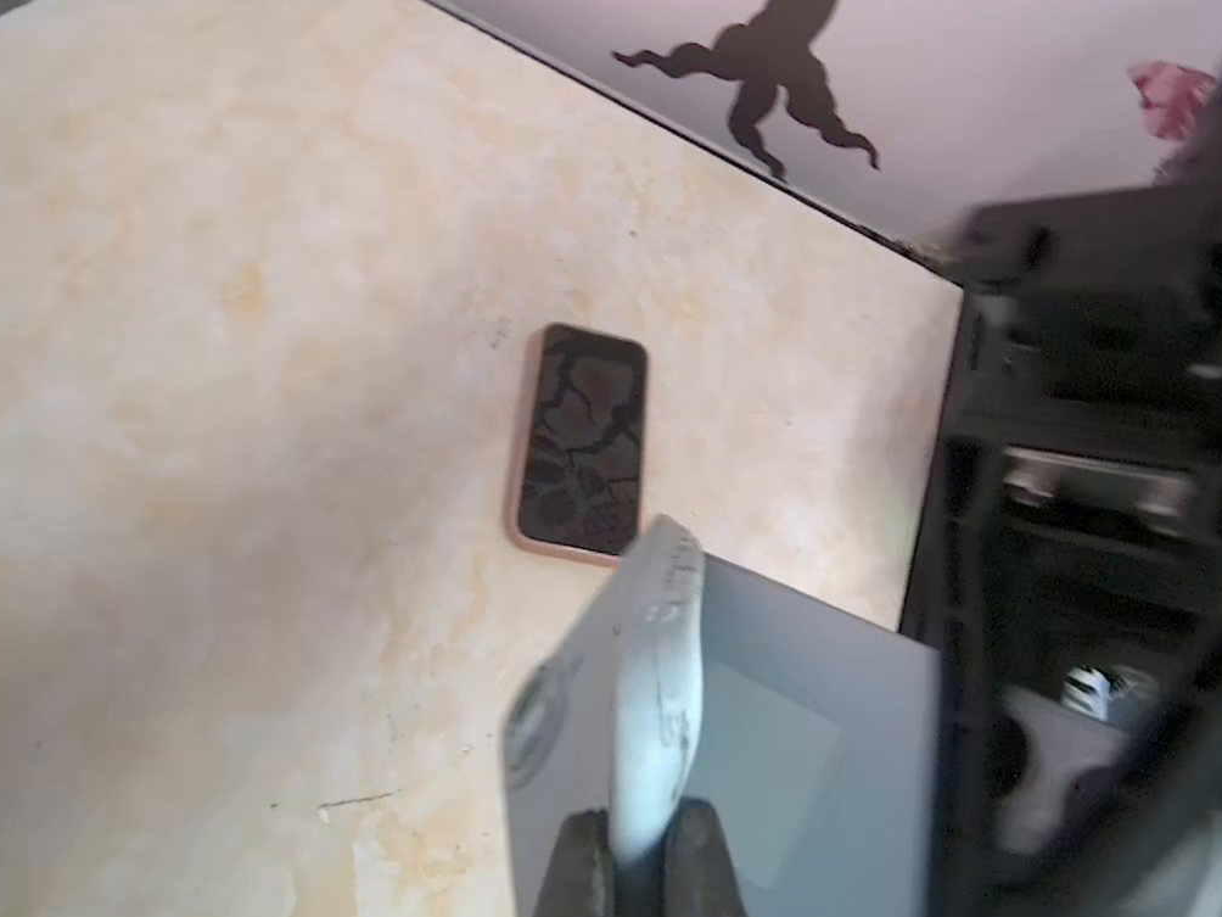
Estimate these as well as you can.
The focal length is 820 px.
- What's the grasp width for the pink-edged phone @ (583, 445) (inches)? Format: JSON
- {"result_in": 2.8}
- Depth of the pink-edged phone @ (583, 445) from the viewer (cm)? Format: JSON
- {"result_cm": 48.1}
